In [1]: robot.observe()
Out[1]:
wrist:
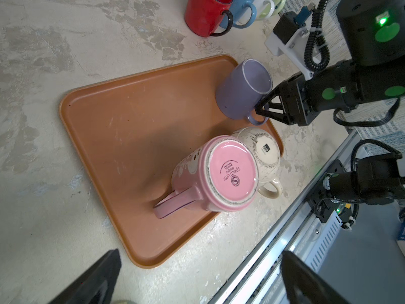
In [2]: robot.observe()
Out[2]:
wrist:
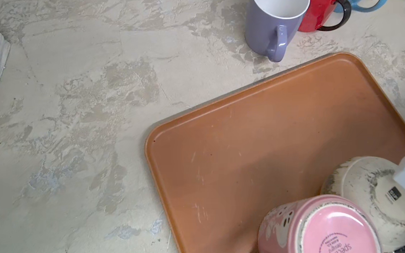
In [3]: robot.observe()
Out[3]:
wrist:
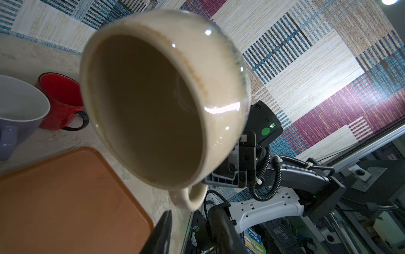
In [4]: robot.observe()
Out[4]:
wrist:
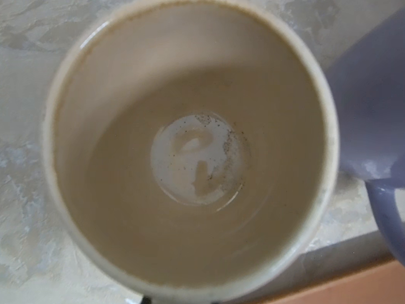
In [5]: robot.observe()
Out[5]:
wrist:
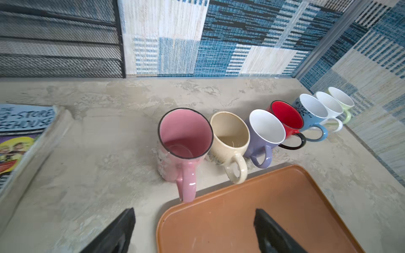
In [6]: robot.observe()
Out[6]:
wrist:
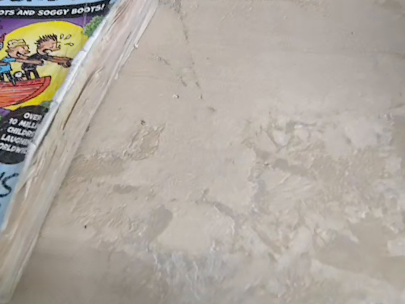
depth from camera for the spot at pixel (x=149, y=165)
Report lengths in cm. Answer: approx. 20.0cm
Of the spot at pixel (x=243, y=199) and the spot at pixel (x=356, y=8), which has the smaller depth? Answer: the spot at pixel (x=243, y=199)
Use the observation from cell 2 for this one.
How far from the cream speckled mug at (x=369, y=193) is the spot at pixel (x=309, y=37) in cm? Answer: approx. 28.6cm
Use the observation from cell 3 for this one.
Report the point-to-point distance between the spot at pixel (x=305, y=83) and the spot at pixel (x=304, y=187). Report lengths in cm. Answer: approx. 44.1cm
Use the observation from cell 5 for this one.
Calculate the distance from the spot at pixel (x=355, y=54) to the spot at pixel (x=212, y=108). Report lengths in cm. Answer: approx. 60.2cm
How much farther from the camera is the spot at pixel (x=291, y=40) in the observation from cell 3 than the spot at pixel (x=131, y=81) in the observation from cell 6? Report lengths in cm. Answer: 34.4cm
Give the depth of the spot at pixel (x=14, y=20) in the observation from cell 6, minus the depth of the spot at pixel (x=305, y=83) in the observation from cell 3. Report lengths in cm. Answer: -38.1cm
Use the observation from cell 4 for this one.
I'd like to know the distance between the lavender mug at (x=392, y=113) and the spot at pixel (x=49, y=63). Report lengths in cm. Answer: approx. 18.6cm
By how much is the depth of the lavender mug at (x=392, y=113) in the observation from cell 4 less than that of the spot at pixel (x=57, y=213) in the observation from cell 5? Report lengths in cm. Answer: 10.4cm
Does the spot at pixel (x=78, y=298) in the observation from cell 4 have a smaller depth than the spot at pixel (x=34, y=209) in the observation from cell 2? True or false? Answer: true
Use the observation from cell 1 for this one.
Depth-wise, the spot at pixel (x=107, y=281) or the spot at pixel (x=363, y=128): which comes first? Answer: the spot at pixel (x=107, y=281)
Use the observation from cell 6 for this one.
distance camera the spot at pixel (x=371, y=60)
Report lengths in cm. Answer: approx. 25.3cm
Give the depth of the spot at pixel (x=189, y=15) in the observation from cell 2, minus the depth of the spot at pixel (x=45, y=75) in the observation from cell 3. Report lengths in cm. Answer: 14.8cm
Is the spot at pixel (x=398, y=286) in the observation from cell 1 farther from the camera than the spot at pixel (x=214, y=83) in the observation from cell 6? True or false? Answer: true
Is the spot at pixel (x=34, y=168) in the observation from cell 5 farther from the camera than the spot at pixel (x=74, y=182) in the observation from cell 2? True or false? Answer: false
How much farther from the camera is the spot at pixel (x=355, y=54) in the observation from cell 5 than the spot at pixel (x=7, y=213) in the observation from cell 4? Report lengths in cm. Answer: 39.1cm
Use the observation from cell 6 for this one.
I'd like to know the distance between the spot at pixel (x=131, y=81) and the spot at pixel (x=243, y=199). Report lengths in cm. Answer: approx. 8.9cm
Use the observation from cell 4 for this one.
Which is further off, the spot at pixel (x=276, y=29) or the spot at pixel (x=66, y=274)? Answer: the spot at pixel (x=66, y=274)
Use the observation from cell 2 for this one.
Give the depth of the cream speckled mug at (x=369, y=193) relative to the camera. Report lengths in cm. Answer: approx. 23.8cm
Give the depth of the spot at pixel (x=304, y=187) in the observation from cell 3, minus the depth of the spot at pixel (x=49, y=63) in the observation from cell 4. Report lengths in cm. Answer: 18.3cm
